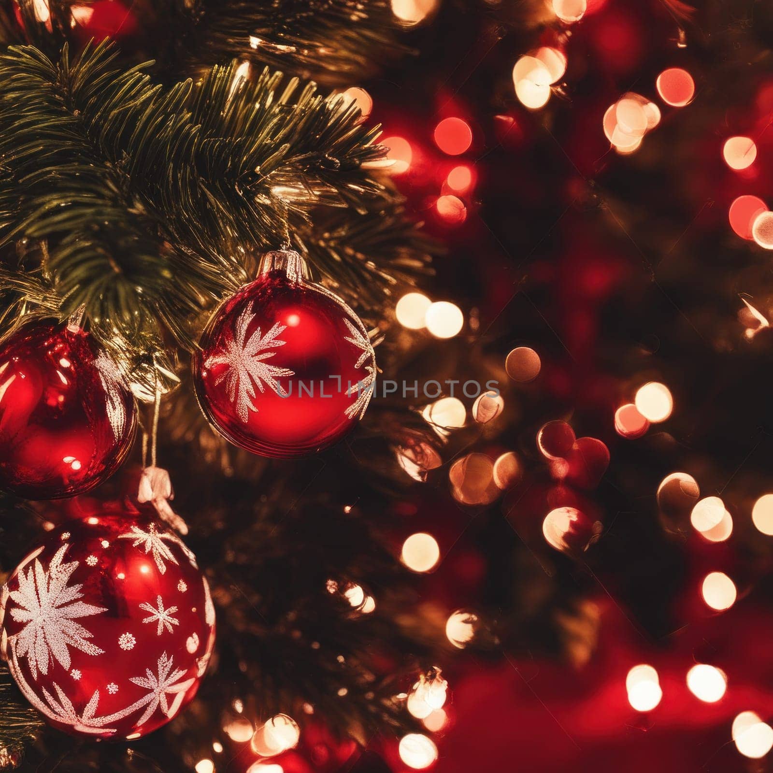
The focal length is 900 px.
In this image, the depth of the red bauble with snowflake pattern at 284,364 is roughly 33 cm.
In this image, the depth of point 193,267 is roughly 34 cm.
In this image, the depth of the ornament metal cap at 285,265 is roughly 35 cm.
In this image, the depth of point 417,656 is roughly 52 cm.
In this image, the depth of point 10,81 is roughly 32 cm.
